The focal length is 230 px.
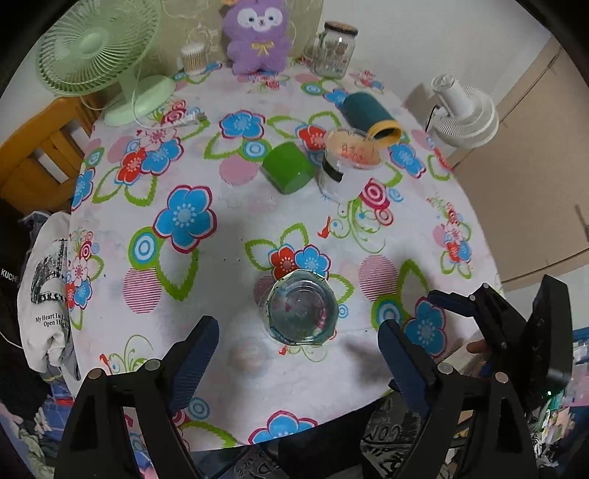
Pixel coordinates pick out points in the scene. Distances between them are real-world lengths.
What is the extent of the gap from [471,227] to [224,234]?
415 mm

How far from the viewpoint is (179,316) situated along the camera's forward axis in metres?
0.221

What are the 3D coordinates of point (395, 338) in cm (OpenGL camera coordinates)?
(4.6, -3.7, -9.3)

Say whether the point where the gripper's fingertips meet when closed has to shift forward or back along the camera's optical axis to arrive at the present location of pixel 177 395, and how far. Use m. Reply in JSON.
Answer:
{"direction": "back", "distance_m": 0.064}

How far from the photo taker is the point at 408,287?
0.885 feet

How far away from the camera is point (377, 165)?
0.763 feet

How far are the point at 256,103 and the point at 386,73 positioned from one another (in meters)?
0.531

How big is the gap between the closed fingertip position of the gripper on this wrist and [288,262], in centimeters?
13.0

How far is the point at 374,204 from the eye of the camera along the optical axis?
298mm

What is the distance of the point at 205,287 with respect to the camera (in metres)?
0.235

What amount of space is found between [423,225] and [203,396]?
37.1 centimetres

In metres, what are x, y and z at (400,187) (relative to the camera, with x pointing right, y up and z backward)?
(0.163, 0.109, -0.317)

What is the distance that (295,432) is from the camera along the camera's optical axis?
7.92 inches

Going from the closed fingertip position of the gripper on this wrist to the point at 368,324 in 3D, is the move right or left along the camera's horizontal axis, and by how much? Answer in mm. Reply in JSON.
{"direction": "right", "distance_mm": 85}

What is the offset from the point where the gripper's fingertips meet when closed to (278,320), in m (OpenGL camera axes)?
(-0.014, -0.015, -0.041)

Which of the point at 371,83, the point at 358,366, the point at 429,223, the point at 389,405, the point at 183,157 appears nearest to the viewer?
the point at 358,366

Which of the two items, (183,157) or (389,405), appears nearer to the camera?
(183,157)

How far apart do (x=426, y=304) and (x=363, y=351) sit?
11.2 cm

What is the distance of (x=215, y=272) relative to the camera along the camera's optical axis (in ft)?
0.791

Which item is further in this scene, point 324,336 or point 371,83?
point 371,83

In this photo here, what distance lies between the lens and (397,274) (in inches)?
10.73

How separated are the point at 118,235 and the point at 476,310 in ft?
1.404

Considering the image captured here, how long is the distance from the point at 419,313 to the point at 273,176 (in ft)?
0.835

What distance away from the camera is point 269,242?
0.260 metres

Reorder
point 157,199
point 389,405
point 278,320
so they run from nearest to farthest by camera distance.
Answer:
point 278,320, point 157,199, point 389,405

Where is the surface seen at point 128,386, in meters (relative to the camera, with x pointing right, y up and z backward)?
(-0.063, -0.048, -0.057)

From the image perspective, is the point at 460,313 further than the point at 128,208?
No
